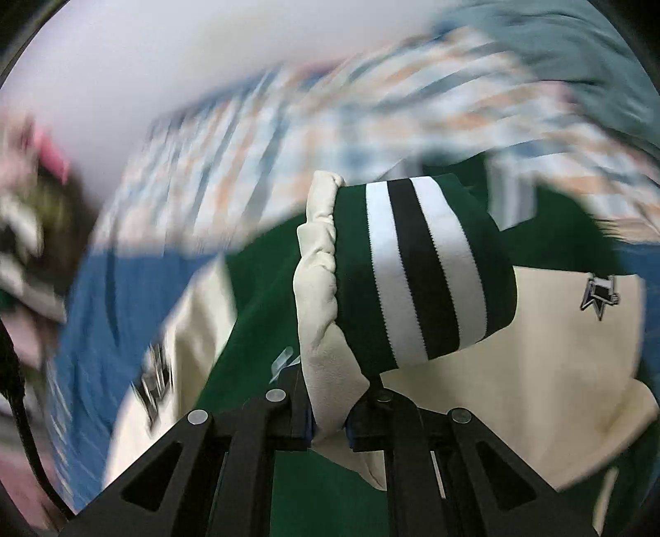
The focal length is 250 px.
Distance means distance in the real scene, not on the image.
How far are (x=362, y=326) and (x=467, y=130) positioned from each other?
158 mm

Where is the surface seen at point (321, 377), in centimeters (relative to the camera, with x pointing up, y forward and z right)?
(-2.5, 6.3, -0.3)

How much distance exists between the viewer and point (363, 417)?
2.51 inches

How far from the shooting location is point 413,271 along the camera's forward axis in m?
0.062

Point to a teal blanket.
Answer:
(577,53)

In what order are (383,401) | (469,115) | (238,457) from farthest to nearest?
(469,115), (383,401), (238,457)

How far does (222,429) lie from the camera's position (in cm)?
5.9

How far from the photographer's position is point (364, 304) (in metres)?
0.065

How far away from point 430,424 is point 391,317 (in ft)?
0.118

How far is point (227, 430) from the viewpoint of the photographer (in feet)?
0.195

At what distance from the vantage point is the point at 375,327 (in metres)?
0.064

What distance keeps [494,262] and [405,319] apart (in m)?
0.030

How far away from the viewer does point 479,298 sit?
61 millimetres

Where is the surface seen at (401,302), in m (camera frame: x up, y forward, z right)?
(-0.006, 0.063, 0.018)

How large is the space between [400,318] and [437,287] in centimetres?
1.3

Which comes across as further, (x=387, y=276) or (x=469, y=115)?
(x=469, y=115)

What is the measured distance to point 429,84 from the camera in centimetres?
15.9
